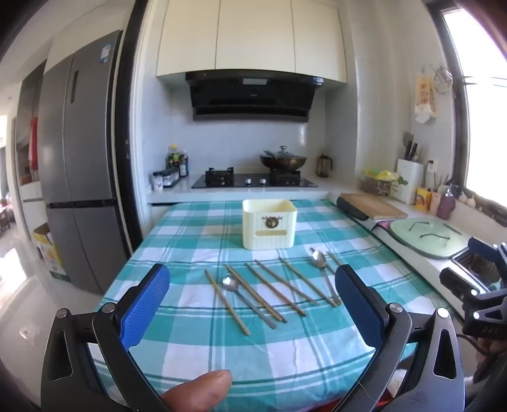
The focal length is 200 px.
Would you say the fridge at column 87, row 172 is farther from the viewer than the cream utensil holder at column 268, row 221, or closer to the viewer?
farther
Is the cream utensil holder at column 268, row 221 supposed to come closer to the camera or go farther from the camera to get to the green-and-white checked cloth at column 301, row 365?
closer
Which horizontal direction should the fridge at column 87, row 172 be moved so that it is in the centre of the image, not off to one side?
right
